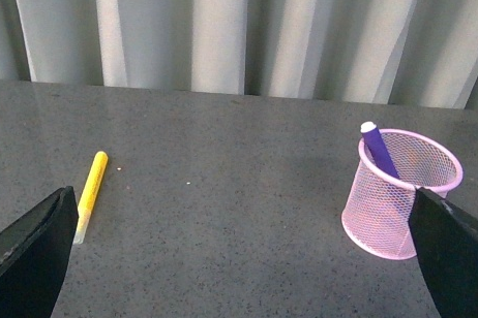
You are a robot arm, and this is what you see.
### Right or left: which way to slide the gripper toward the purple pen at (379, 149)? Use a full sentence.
Relative to the gripper, the purple pen at (379, 149) is on the right.

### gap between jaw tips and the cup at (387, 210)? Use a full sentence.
From the fingertips, the distance to the cup at (387, 210) comes to 12.5 inches.

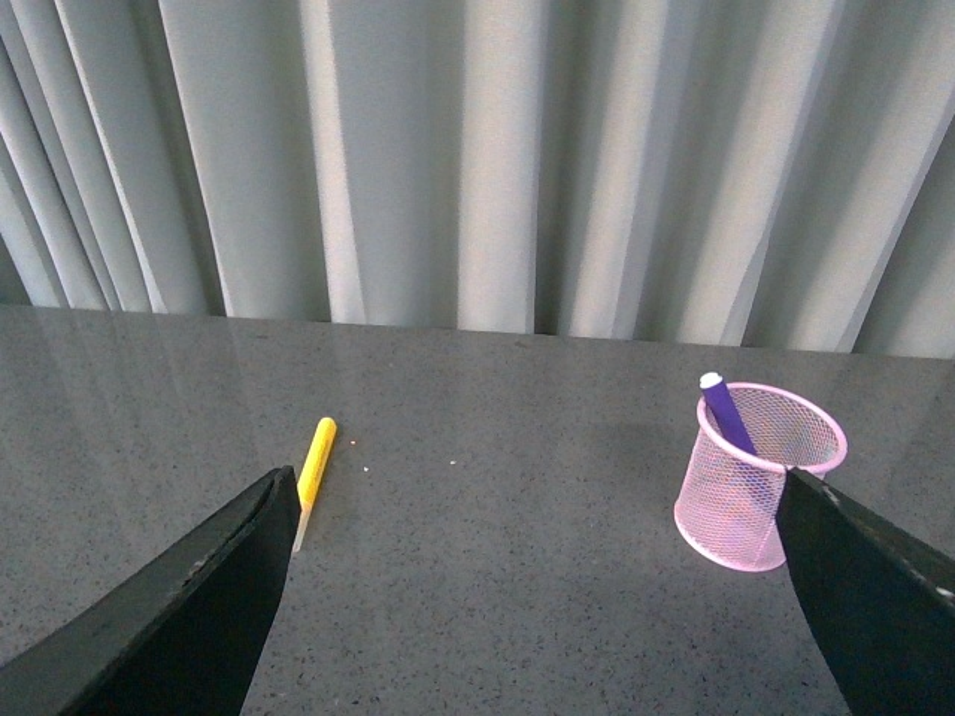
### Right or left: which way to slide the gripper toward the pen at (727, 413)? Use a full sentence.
Relative to the gripper, the pen at (727, 413) is on the right.

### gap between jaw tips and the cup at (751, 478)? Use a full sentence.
From the fingertips, the distance to the cup at (751, 478) comes to 11.9 inches.

